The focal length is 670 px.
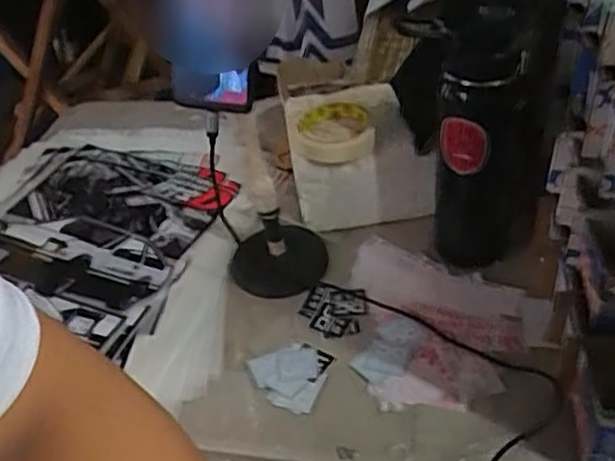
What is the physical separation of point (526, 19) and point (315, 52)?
1.12 metres

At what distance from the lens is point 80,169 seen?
0.97 metres

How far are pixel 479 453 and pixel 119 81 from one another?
2.52 m

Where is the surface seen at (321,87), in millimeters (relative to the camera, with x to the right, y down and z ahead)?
(20, -202, 939)

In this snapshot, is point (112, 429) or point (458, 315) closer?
point (112, 429)

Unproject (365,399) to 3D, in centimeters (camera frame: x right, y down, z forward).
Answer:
(5.4, 15.9, 62.7)

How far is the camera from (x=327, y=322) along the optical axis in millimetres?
709

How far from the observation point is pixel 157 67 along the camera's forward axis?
2.46 metres

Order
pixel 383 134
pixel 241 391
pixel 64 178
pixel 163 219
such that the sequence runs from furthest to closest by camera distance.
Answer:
1. pixel 64 178
2. pixel 163 219
3. pixel 383 134
4. pixel 241 391

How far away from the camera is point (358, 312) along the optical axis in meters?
0.71

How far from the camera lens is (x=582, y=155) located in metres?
0.58

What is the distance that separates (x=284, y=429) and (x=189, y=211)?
356 mm

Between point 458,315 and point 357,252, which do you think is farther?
point 357,252

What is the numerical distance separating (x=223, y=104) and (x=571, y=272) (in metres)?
0.35

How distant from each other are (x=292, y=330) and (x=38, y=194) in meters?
0.44

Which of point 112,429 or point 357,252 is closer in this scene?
point 112,429

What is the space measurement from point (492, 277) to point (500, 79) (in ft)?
0.77

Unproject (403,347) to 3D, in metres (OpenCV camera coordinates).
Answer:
(0.096, 0.116, 0.663)

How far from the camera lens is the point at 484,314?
69.5 cm

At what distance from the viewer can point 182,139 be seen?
39.59 inches

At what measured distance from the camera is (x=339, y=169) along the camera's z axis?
753 mm

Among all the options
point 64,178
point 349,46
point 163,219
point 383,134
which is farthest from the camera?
point 349,46

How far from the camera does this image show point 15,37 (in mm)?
2085
